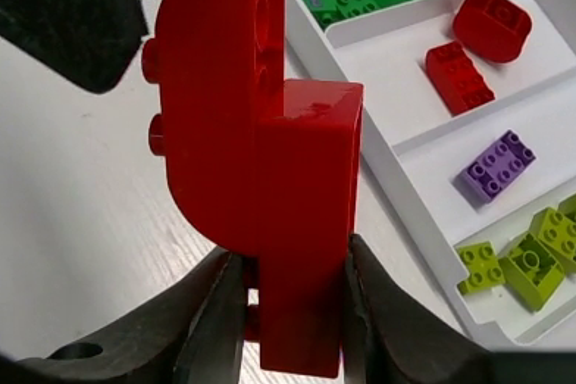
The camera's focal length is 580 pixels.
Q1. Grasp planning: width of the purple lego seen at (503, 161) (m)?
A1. 0.031 m

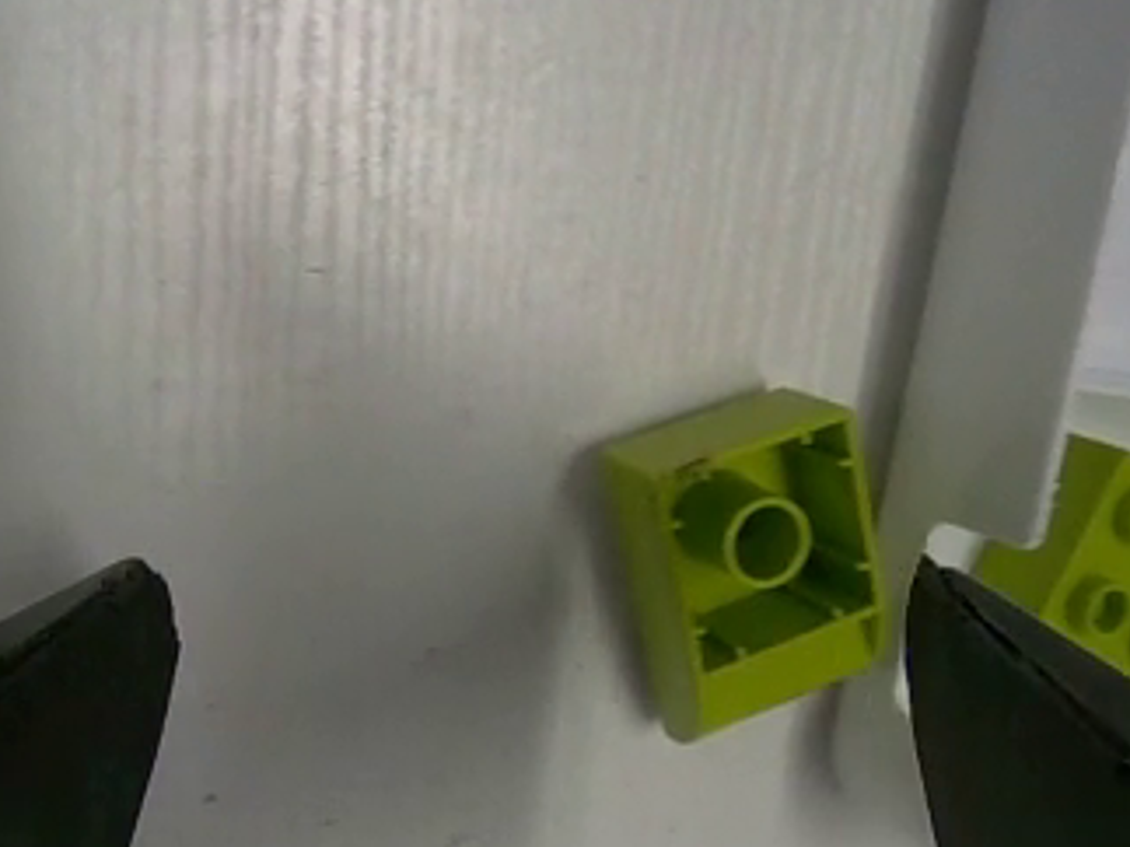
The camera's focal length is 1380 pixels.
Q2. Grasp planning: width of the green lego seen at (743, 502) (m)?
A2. 0.036 m

